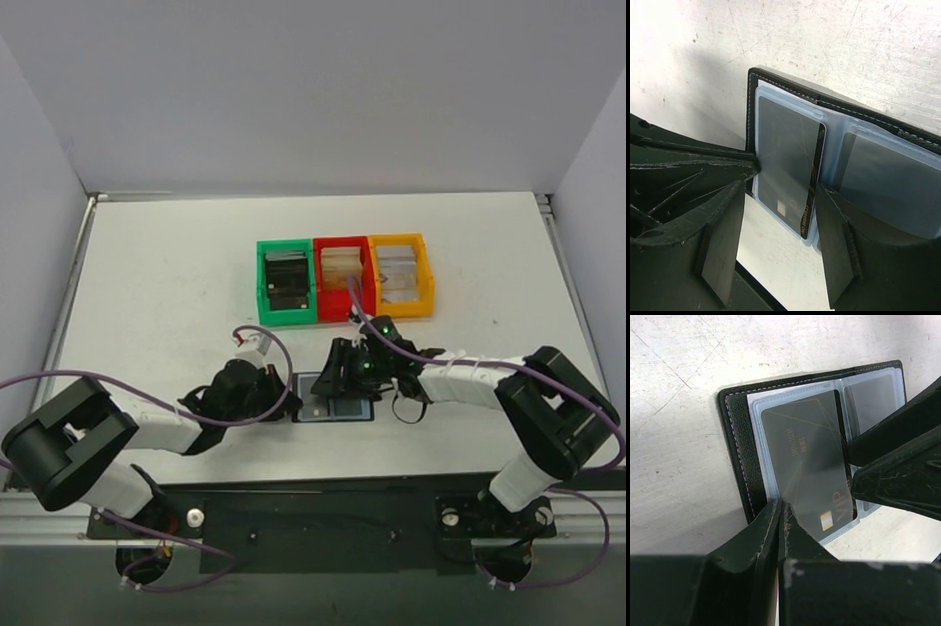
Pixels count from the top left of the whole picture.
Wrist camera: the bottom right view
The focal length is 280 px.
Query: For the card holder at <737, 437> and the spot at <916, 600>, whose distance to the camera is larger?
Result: card holder at <737, 437>
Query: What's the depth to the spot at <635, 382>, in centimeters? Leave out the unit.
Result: 11.0
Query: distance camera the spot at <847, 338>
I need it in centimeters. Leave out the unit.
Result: 18.3
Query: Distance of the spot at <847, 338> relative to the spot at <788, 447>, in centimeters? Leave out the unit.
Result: 8.9
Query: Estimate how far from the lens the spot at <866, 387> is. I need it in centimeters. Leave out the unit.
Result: 18.9
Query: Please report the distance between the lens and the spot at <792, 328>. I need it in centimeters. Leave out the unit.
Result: 15.5
